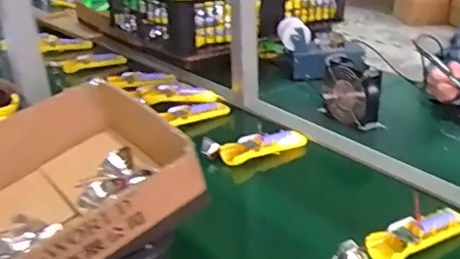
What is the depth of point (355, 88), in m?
1.03
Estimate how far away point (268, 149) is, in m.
0.95
